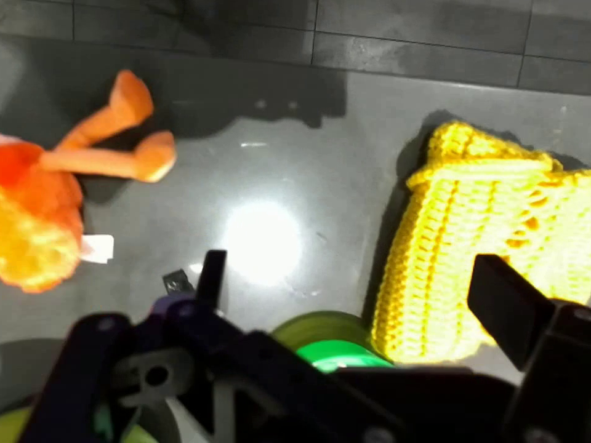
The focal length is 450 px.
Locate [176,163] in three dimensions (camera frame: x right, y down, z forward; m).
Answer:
(-0.082, -0.040, 0.306)

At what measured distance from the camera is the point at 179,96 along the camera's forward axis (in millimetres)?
297

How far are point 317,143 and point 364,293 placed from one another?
122 mm

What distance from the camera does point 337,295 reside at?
35.0 centimetres

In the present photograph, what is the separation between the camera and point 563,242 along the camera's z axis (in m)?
0.332

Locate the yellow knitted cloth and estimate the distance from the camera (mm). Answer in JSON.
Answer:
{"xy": [446, 247], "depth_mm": 305}

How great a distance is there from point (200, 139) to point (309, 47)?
98.6 centimetres

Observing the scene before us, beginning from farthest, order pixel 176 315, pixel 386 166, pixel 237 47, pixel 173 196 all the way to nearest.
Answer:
pixel 237 47
pixel 386 166
pixel 173 196
pixel 176 315

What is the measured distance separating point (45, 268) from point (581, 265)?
371 millimetres

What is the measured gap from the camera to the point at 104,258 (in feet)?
1.014

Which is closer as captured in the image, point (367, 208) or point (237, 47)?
point (367, 208)

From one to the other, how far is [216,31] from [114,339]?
117.1 cm

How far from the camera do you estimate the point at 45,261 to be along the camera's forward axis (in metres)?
0.244

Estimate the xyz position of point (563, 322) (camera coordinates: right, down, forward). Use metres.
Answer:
(0.066, 0.025, 0.115)

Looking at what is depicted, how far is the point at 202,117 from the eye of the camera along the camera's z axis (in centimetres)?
30.3

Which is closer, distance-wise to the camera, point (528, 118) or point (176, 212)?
point (176, 212)

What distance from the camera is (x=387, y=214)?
0.344 meters

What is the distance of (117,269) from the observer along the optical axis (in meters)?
0.313

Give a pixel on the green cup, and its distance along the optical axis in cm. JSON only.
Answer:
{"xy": [342, 354], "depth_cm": 33.3}
